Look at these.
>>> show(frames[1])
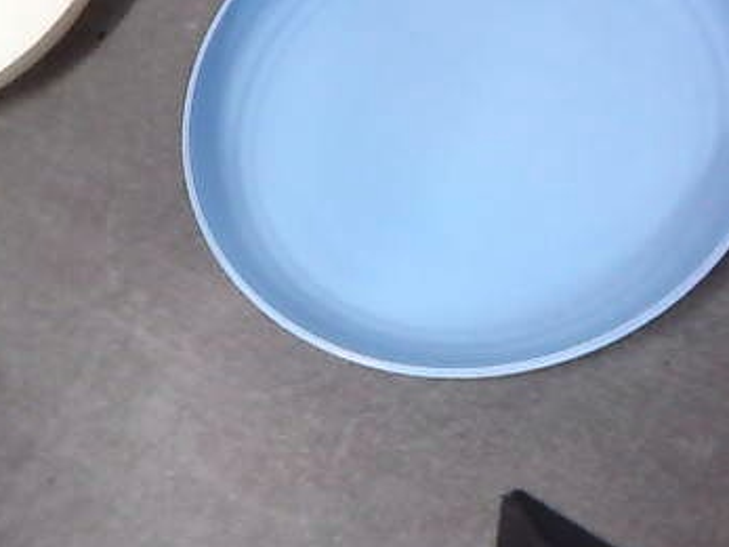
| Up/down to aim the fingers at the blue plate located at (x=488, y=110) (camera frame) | up |
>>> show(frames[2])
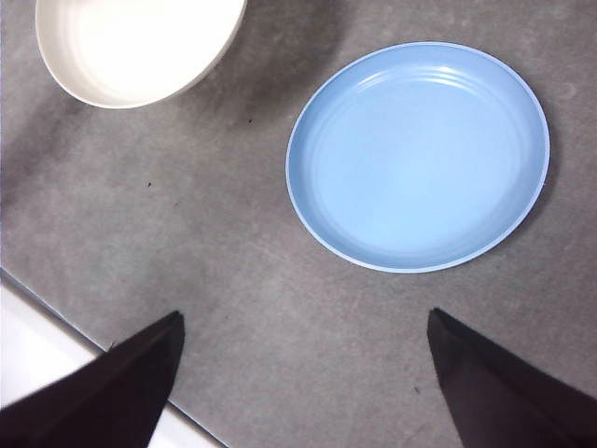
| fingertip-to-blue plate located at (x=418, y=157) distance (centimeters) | 26 |
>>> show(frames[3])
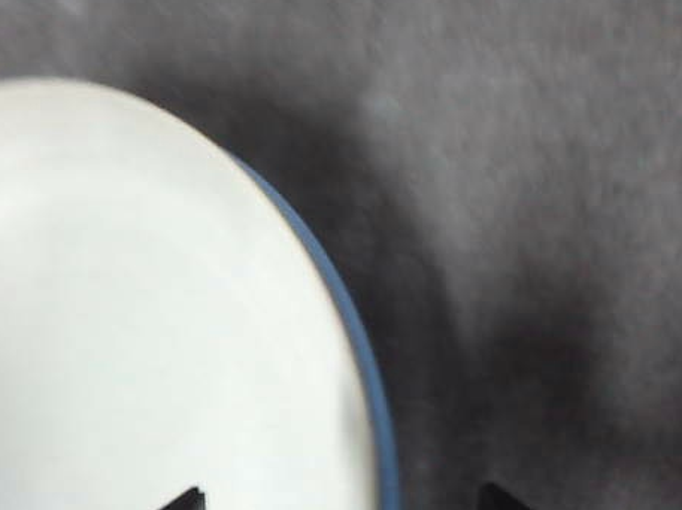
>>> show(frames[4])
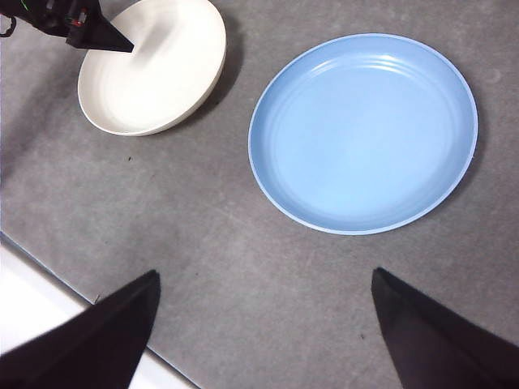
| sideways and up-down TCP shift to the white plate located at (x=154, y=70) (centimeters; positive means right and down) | -14, -5 |
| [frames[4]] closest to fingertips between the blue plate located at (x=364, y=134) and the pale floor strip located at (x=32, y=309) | blue plate |
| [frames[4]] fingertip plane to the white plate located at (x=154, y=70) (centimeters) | 38 |
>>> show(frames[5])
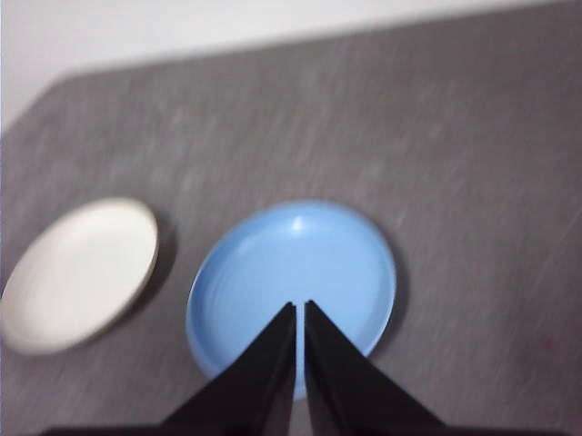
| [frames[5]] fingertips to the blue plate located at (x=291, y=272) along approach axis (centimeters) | 26 |
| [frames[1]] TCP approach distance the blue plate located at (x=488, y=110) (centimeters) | 24 |
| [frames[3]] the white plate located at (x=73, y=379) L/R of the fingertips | left |
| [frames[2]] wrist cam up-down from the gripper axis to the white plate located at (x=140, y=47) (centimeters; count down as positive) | -8 |
